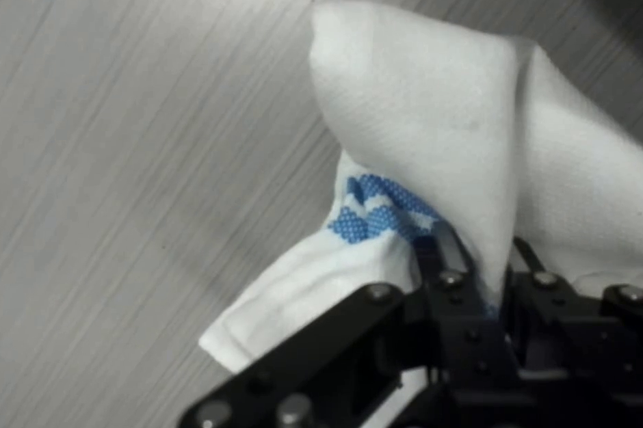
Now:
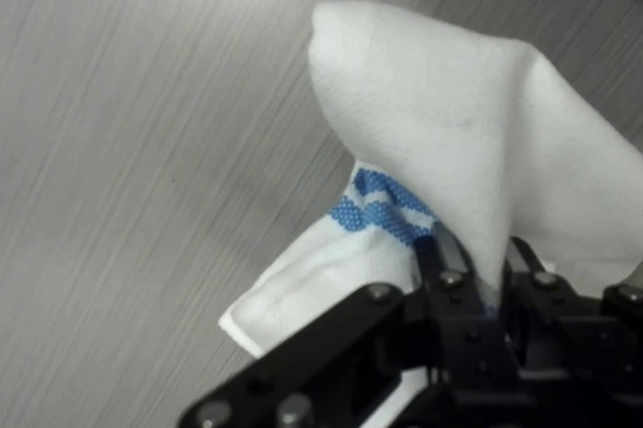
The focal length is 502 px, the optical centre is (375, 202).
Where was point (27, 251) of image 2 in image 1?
out of view
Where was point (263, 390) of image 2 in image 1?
on the gripper
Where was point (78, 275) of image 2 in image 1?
[49, 335]
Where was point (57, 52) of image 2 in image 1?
[52, 99]
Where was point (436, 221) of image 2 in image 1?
moved
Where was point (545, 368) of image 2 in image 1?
on the gripper
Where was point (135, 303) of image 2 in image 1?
[108, 371]
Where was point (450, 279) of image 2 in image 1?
on the gripper
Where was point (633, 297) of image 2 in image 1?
on the gripper
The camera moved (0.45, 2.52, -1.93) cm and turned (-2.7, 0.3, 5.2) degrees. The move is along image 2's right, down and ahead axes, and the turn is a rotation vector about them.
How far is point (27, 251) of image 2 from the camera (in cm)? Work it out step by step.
In image 1: out of view, so can't triangulate
Depth ≈ 23.7 cm
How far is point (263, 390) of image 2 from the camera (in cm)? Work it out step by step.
In image 1: it moves with the camera, so can't triangulate
Depth ≈ 8.9 cm
